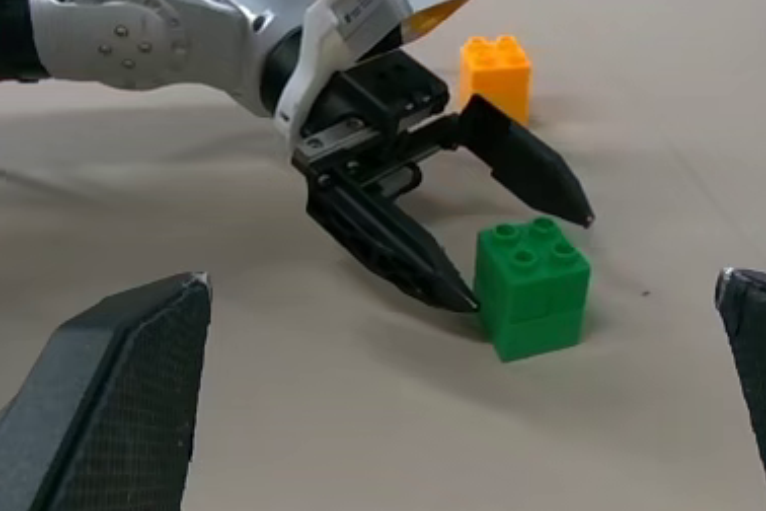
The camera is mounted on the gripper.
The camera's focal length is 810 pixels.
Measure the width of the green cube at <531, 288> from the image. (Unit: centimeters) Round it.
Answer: About 4 cm.
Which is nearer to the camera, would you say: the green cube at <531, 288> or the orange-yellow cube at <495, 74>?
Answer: The green cube.
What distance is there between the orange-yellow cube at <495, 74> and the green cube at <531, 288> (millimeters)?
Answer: About 156 mm.
